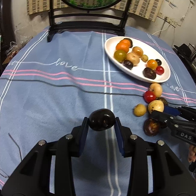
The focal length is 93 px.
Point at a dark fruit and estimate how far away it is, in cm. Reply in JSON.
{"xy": [101, 121], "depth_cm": 10.9}
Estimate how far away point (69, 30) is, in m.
0.362
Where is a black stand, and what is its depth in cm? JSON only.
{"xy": [86, 22], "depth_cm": 33.3}
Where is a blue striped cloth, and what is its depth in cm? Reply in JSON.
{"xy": [56, 98], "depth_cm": 18.5}
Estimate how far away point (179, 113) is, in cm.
15.0
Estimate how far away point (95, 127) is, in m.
0.112
